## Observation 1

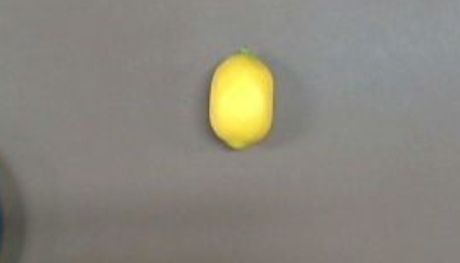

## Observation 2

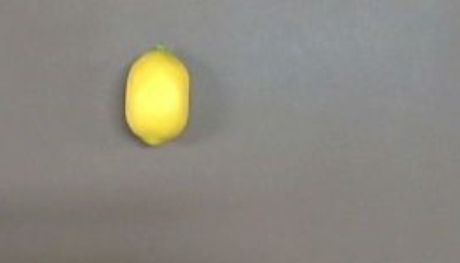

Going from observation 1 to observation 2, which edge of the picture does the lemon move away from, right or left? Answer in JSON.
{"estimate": "right"}
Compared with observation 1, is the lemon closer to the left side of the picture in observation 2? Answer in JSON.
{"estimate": "yes"}
